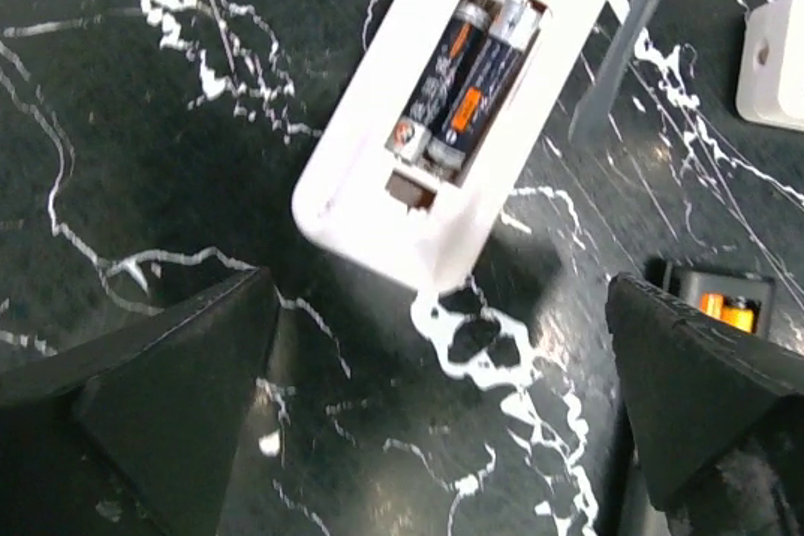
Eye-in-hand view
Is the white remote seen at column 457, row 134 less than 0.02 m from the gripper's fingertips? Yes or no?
No.
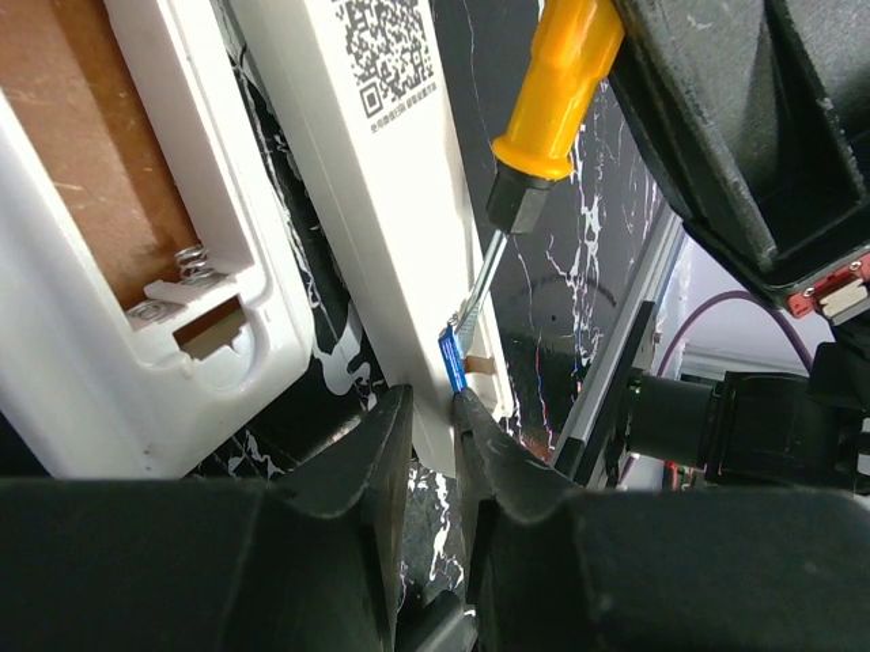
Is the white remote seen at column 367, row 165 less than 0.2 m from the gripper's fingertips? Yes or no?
Yes.
